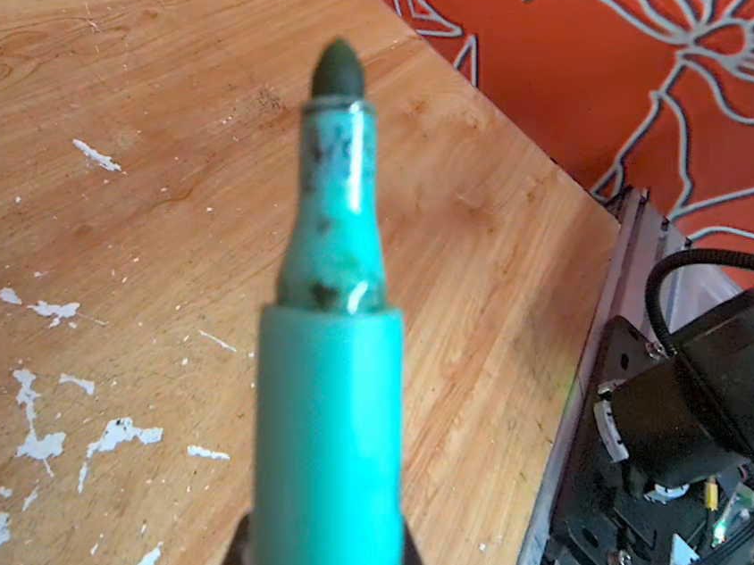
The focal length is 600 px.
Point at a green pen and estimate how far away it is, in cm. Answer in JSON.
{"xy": [327, 474], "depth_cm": 5.4}
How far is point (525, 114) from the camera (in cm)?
66.4
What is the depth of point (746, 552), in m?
0.384
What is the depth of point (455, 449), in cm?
32.6
